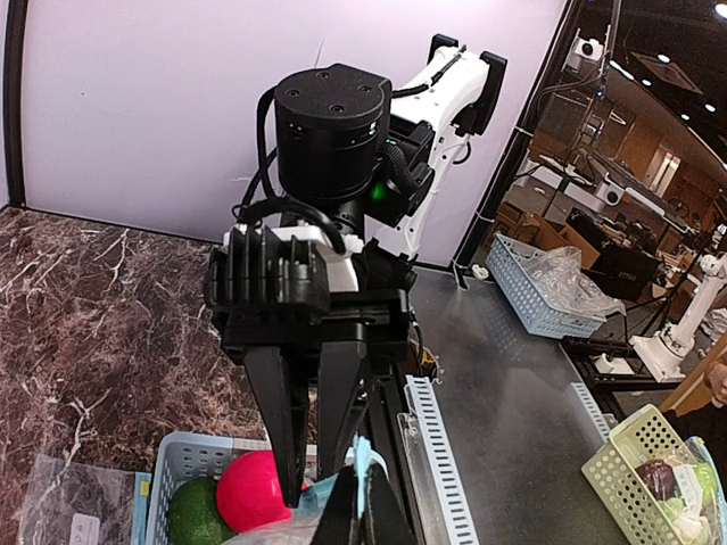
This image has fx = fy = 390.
Operator: Does the spot at pixel (552, 426) appear deeper in the image than the spot at pixel (330, 315)?
Robot: Yep
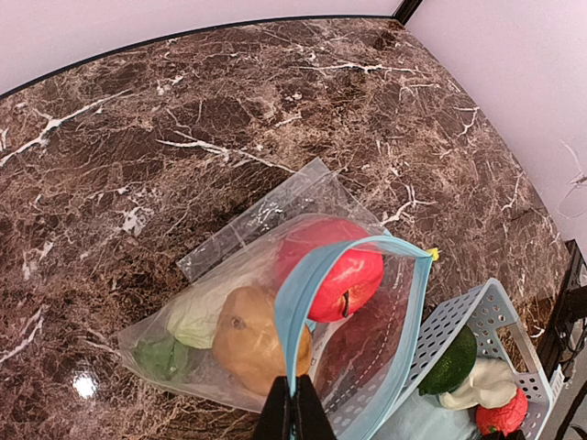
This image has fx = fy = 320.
Operator: Does the spot at pixel (197, 205) appear deeper in the image than the spot at pixel (365, 57)?
Robot: Nope
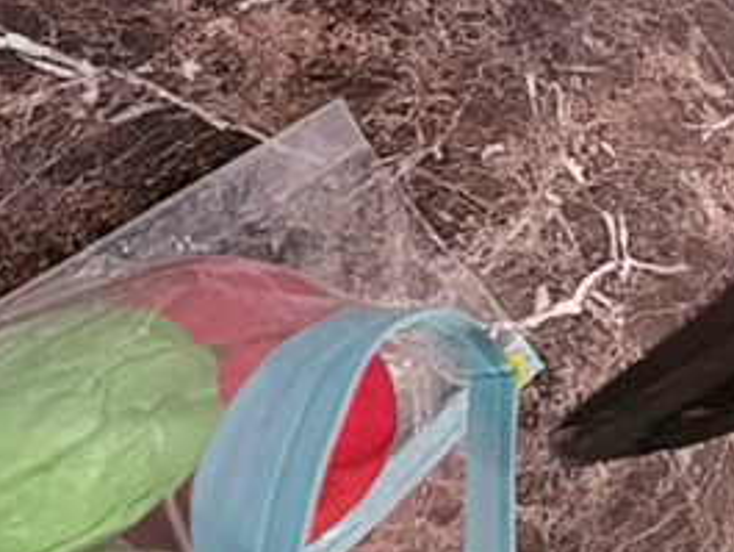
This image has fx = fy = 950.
Operator: Does the spot at pixel (685, 298) appear deeper in the image than the spot at pixel (4, 1)?
Robot: Yep
